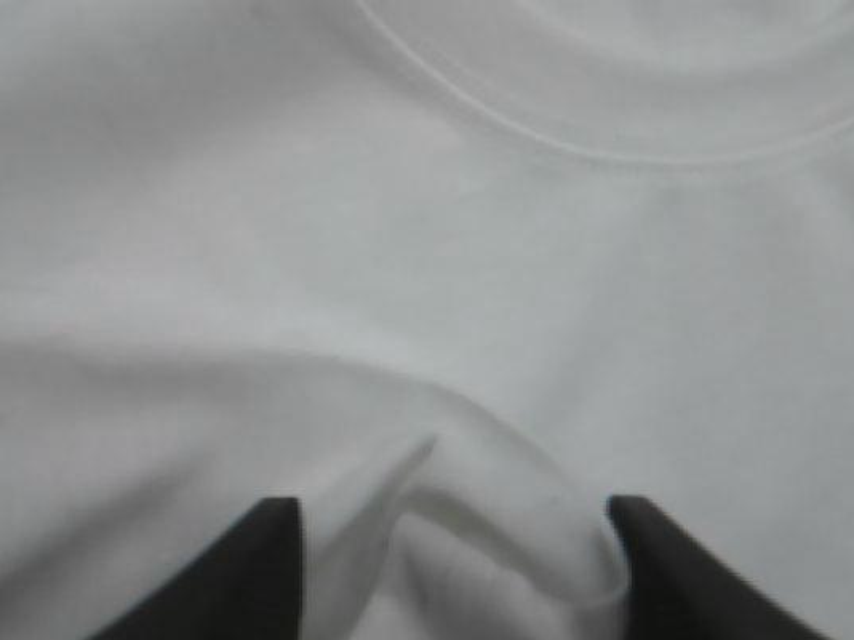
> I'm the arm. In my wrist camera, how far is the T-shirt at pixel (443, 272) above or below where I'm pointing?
A correction of 3.1 cm up.
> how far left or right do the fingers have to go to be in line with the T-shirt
About 0.3 cm to the left, I think.
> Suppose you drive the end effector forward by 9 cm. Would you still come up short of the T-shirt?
no
